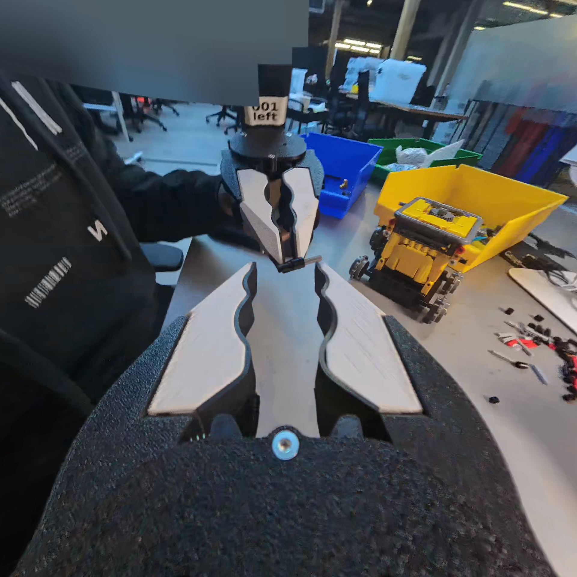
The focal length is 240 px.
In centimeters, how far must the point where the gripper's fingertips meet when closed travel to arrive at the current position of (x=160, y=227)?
27.8

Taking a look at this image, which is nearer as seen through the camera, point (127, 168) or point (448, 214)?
point (448, 214)

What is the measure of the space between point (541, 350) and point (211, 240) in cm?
48.0

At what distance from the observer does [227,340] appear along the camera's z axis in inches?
3.24

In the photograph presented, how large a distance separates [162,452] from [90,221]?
0.221m

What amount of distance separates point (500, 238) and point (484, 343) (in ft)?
0.602

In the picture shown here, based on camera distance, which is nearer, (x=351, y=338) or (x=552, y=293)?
(x=351, y=338)

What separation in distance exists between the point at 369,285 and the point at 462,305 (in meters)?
0.134

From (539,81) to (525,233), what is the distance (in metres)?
5.140

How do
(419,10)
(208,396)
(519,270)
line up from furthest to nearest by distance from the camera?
(419,10), (519,270), (208,396)

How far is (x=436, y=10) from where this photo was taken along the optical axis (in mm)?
4482

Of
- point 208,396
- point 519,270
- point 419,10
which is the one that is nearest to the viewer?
point 208,396

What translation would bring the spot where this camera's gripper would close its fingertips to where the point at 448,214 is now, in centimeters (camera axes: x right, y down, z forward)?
(20.1, -7.9, 15.1)

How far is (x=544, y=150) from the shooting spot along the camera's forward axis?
354.3 cm

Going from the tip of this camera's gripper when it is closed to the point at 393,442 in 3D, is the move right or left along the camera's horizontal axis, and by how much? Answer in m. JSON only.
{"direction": "right", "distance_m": 0.024}

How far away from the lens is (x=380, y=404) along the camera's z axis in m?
0.064

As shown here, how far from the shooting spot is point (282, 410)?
0.698 ft

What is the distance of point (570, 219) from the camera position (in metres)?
2.734

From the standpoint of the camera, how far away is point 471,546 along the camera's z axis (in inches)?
1.54

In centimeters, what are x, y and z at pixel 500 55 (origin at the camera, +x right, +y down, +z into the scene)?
(340.4, -373.7, 388.7)

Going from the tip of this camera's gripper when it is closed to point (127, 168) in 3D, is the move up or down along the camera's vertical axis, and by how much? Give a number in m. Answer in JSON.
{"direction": "up", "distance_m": 0.152}

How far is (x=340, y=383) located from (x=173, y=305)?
0.267m

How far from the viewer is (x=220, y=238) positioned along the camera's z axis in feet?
1.344

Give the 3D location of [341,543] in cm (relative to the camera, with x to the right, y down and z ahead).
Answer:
(0.9, 4.2, 3.9)

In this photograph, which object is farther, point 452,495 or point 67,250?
point 67,250

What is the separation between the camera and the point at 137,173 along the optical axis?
33.6 centimetres

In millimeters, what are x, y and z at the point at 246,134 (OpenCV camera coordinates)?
(-41, -149, 234)
